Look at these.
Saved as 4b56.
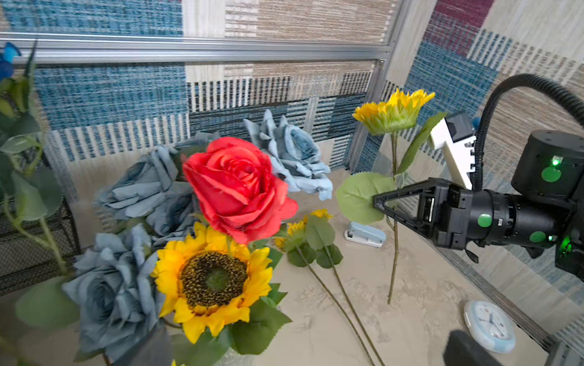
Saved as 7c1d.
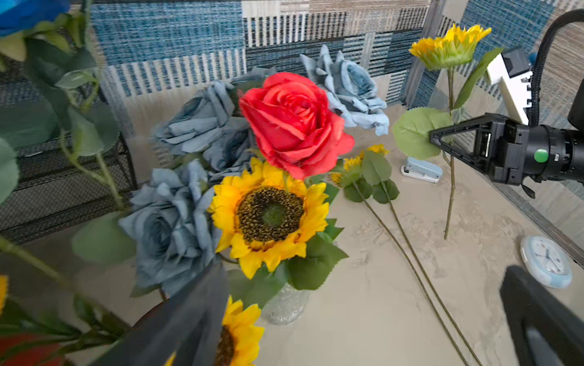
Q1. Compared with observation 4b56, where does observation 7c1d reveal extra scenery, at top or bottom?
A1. Bottom

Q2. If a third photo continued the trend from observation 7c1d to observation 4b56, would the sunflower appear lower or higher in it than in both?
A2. Lower

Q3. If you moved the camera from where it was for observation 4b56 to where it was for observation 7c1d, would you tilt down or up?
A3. Down

